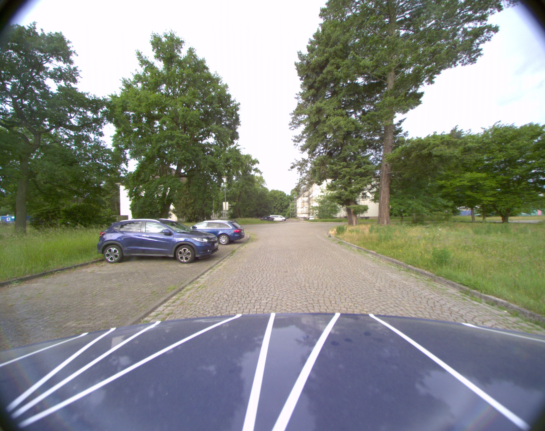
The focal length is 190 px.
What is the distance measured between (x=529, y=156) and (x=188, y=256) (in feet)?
100

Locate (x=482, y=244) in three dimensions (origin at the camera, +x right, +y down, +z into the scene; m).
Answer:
(7.77, 0.99, 7.13)

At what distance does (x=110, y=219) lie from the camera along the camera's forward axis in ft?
87.6

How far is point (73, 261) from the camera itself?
6675mm

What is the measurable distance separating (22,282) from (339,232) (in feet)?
48.8

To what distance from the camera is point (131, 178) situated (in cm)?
2747

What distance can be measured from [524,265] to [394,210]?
1259 centimetres

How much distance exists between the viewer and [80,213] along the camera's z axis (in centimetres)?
2333

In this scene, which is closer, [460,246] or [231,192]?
[460,246]

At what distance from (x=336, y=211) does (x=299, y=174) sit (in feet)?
88.0

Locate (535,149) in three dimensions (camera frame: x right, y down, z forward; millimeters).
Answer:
(26420, -6807, 19304)

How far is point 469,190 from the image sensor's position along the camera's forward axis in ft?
71.1

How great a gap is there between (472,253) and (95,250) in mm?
12003

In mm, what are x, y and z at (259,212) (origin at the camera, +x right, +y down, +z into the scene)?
(-5759, -2027, 76240)

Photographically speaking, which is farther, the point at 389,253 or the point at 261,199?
the point at 261,199

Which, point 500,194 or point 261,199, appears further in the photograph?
point 261,199

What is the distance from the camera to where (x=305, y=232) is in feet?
62.2

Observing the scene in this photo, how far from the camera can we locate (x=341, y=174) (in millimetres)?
17922

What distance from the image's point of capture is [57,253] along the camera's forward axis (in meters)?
6.53

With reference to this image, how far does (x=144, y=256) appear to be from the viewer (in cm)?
670

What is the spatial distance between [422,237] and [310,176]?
13.8 metres

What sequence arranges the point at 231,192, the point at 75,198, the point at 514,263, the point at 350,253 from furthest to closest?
the point at 231,192 → the point at 75,198 → the point at 350,253 → the point at 514,263

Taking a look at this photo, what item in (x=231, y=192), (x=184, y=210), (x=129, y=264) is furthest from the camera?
(x=231, y=192)
